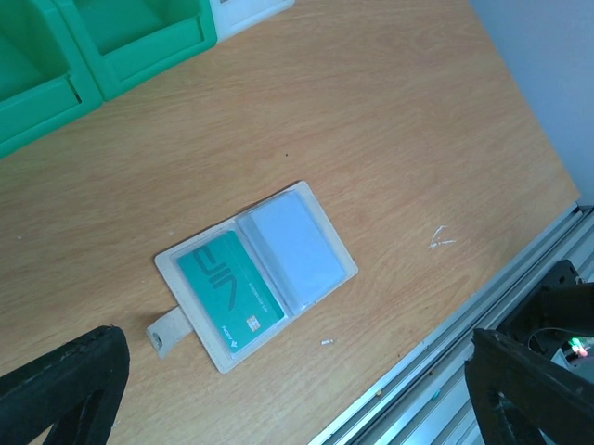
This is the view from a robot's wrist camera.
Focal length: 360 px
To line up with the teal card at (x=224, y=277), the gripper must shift left.
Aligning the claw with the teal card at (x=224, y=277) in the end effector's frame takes 6.0cm left and 9.8cm down.
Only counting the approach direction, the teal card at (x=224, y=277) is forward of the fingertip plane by 17.1cm.
